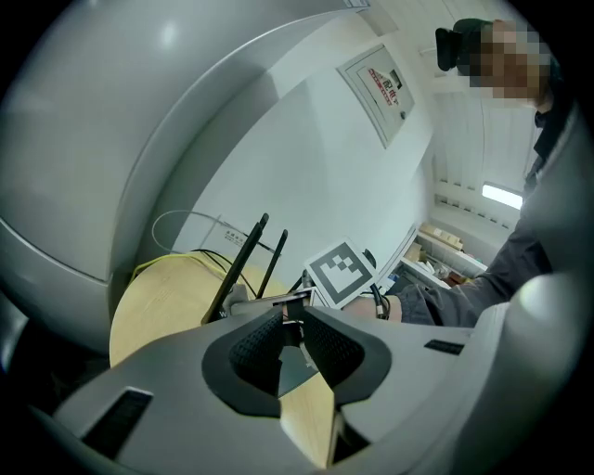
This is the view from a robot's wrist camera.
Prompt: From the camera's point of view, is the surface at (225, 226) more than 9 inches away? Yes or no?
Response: yes

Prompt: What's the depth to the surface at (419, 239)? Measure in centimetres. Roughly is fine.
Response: Roughly 171 centimetres.

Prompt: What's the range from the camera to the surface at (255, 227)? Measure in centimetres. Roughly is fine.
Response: The surface at (255, 227) sits about 15 centimetres away.

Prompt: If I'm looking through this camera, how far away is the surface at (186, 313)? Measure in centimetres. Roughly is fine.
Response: Roughly 20 centimetres from the viewpoint.

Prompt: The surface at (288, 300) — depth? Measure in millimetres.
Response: Roughly 150 millimetres from the viewpoint.

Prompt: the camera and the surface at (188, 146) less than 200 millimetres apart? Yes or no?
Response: no

